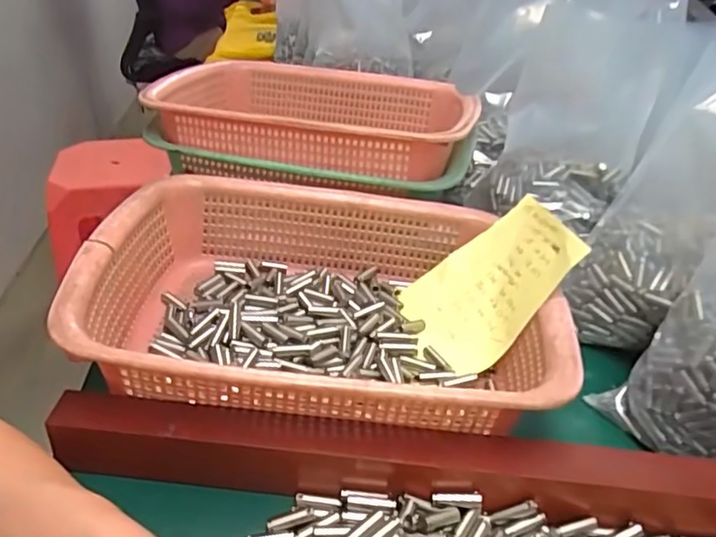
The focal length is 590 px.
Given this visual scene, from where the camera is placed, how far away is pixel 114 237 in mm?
378

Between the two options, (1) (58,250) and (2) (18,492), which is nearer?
(2) (18,492)

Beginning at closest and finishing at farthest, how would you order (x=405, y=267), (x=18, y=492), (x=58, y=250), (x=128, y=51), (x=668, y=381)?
(x=18, y=492), (x=668, y=381), (x=405, y=267), (x=58, y=250), (x=128, y=51)

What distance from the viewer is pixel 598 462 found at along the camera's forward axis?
32.0 centimetres

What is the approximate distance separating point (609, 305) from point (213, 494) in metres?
0.31

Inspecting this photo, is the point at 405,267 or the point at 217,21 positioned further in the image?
the point at 217,21

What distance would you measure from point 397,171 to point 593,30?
0.722ft

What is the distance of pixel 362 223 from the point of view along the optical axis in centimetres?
48.1

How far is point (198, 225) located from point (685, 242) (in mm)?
364

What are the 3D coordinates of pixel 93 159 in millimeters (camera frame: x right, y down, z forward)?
(-645, -265, 1388)

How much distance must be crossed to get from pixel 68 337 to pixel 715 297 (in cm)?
35.9

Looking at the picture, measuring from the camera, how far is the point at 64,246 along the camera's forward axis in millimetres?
1326

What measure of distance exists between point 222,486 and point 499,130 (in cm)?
45.3

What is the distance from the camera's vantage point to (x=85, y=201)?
130.1 cm

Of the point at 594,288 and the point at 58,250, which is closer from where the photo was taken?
the point at 594,288

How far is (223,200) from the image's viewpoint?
468 millimetres

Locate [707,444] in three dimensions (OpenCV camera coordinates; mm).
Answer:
(196, 99, 347)

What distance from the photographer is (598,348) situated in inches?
18.20

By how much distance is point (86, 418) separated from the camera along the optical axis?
0.990 feet

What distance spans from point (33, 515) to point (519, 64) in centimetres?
55.0

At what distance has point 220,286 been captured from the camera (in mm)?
456

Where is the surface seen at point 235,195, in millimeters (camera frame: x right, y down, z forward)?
(-99, -59, 467)

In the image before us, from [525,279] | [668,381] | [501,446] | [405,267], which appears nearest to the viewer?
[501,446]
